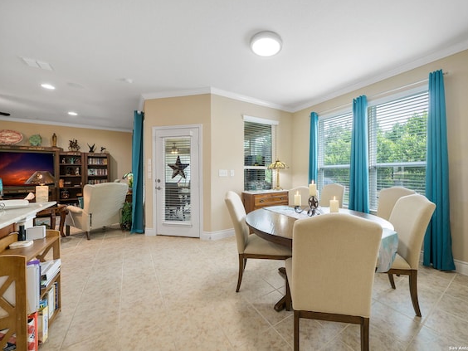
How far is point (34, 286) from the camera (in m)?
1.182
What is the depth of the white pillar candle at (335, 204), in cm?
183.3
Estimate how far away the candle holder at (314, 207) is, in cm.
211.9
